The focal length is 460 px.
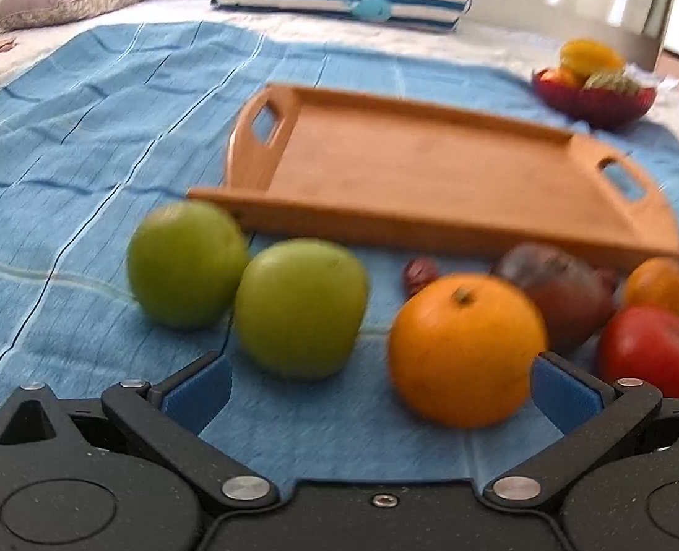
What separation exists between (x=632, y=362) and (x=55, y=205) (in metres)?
0.355

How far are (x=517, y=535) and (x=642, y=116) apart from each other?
2.462ft

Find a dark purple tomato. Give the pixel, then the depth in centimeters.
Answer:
(563, 295), 19.9 centimeters

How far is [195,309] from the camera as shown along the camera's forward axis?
7.47 inches

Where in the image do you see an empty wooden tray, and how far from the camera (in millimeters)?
[435, 162], 373 millimeters

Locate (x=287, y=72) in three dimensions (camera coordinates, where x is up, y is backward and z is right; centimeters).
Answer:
(26.6, -56.6, -7.3)

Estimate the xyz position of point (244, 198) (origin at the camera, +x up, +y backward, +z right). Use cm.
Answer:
(4.4, -26.2, -5.5)

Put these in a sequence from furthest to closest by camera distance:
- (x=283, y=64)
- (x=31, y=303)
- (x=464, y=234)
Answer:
(x=283, y=64) > (x=464, y=234) > (x=31, y=303)

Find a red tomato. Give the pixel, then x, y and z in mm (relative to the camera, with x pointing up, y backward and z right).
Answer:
[652,352], at (-38, -174, 141)

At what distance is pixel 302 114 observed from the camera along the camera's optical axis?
0.431 m

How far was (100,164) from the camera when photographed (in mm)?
327

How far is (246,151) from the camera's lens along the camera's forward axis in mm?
301

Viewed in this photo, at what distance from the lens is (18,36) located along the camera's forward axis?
2.838 ft

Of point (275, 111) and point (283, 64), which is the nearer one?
point (275, 111)

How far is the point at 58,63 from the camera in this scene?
504 mm

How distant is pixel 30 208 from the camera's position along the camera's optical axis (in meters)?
0.269

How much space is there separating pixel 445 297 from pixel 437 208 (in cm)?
15.2

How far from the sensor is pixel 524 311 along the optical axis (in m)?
0.172

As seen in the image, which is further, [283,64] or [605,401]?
[283,64]

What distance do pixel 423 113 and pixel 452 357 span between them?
0.360 m
